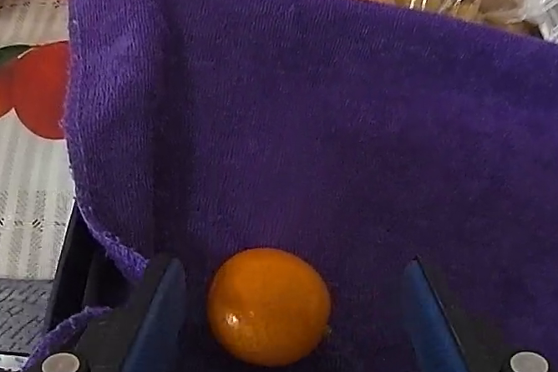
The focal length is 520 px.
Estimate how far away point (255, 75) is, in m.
0.193
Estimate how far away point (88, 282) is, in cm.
12.0
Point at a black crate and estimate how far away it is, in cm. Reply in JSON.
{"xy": [78, 274], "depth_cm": 12.1}
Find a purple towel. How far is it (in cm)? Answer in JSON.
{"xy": [428, 157], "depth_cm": 19.8}
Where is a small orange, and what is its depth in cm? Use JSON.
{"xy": [270, 308], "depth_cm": 12.7}
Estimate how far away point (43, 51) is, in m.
0.206
